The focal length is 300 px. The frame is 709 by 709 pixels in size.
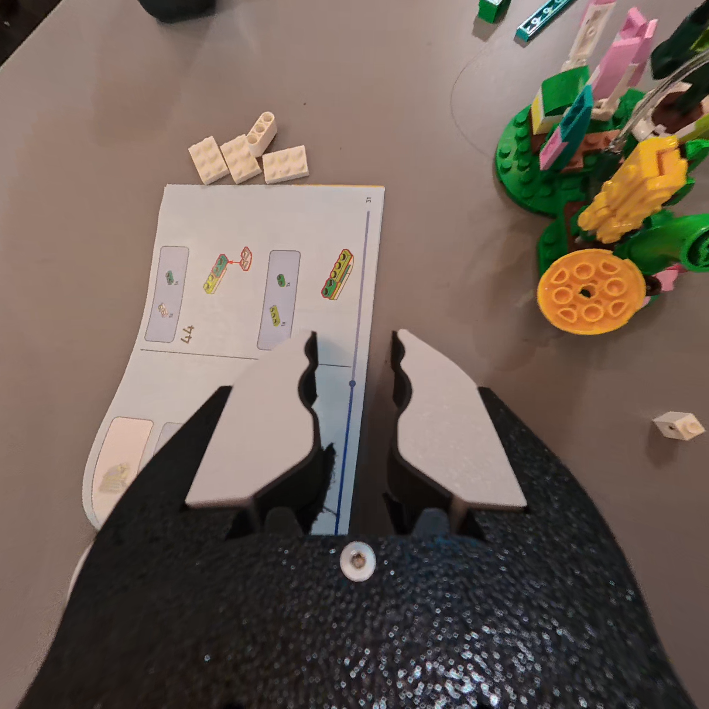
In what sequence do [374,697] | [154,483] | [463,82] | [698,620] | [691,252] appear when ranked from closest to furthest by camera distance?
[374,697]
[154,483]
[691,252]
[698,620]
[463,82]

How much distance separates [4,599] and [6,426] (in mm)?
88

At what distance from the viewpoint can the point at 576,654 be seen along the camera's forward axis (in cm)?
4.0

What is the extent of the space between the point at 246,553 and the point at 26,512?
196 millimetres

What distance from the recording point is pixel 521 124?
0.15m

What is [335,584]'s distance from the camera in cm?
4.7

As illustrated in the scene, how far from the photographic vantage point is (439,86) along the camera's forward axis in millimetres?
161

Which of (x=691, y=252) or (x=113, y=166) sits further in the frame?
(x=113, y=166)

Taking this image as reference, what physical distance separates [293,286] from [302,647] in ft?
0.46

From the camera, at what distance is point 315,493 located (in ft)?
0.25

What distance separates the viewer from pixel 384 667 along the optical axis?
3.9 centimetres

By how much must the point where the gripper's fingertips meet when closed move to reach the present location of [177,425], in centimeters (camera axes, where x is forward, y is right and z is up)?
(0.6, -9.0, -4.5)

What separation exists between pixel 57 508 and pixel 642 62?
329 millimetres

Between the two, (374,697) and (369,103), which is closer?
(374,697)

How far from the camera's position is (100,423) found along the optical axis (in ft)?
0.53

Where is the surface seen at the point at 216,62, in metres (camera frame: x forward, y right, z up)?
(0.179, -0.083, 0.176)

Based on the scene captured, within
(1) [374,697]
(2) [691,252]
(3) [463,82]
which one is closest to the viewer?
(1) [374,697]

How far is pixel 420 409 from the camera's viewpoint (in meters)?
0.09

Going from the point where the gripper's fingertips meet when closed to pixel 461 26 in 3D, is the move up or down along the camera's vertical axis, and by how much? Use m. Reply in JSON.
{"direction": "up", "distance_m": 0.171}

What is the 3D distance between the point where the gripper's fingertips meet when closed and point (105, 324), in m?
0.14

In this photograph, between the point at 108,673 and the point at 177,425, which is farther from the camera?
the point at 177,425

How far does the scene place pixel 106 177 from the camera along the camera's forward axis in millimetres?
178

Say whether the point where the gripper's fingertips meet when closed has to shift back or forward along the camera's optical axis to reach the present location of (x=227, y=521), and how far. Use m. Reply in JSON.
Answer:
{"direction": "back", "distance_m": 0.085}

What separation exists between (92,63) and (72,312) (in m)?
0.16

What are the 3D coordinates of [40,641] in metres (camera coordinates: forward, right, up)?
(0.148, -0.156, -0.143)

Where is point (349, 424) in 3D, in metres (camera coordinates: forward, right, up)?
(0.144, -0.003, -0.034)

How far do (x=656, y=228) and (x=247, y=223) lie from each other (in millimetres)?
174
